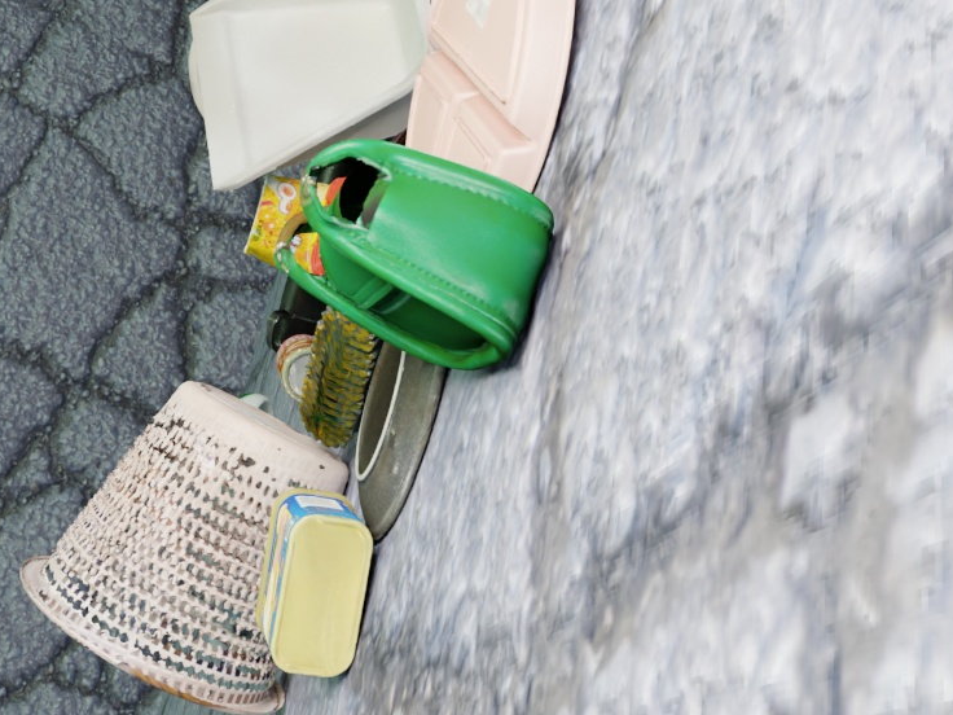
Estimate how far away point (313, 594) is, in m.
0.714
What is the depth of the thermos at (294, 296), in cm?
134.9
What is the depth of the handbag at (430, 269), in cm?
55.7
